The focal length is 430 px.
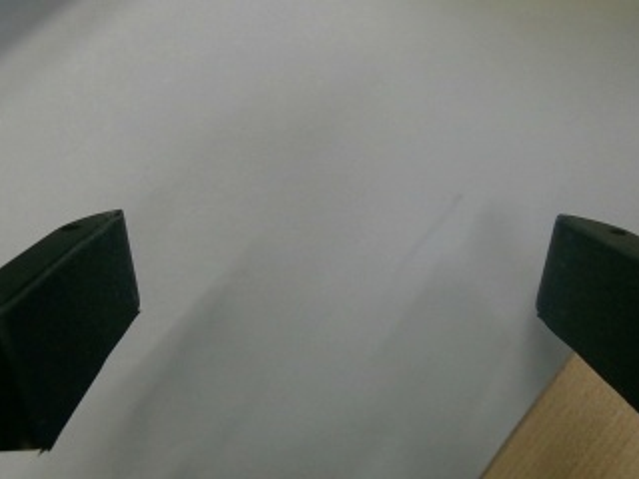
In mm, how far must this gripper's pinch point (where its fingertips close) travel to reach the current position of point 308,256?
12

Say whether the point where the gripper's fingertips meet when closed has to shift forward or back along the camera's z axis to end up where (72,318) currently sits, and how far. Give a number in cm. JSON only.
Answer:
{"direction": "back", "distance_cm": 4.1}

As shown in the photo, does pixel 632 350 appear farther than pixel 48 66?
No

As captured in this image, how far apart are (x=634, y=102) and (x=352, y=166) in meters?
0.09

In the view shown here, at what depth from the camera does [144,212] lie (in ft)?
0.42

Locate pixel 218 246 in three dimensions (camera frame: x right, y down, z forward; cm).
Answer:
(-2.9, 0.2, 12.2)

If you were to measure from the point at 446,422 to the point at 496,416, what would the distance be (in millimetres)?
12

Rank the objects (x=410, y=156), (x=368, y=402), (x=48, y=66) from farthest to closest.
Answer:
(x=48, y=66) → (x=410, y=156) → (x=368, y=402)

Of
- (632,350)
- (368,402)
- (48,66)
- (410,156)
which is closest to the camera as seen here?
(632,350)

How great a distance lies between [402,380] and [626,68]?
4.67 inches

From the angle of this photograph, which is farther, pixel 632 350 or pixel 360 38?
pixel 360 38

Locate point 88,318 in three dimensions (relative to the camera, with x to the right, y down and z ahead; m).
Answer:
(-0.041, 0.014, 0.076)

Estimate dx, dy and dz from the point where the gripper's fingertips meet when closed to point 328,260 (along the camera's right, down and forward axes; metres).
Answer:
(-0.005, -0.001, 0.006)

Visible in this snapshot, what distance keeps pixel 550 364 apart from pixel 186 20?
16.1cm

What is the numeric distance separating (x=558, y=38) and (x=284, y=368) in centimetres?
13.4

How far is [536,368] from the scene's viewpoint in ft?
0.34

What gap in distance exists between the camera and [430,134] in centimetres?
13.2

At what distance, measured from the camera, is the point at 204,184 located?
0.13 meters

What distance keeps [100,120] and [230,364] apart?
0.309 ft

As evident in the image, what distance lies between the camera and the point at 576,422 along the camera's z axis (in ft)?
0.33

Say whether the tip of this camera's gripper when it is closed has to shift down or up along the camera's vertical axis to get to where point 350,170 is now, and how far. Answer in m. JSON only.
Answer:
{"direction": "up", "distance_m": 0.027}

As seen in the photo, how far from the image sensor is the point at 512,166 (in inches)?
4.96

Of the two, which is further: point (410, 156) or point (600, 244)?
point (410, 156)

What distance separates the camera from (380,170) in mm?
128

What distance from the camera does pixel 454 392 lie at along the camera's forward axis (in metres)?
0.10

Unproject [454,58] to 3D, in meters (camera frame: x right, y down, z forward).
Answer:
(0.044, -0.059, 0.142)

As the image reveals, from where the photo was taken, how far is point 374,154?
131 mm
